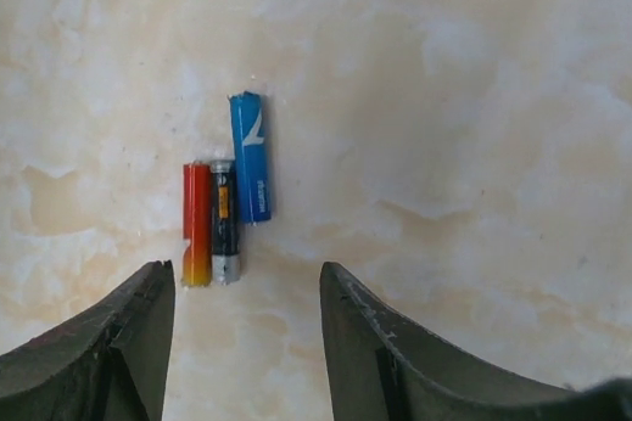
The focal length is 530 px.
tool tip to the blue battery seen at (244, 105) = 5.7 cm
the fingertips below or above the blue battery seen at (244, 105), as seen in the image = below
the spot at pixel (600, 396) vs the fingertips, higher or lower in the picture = lower
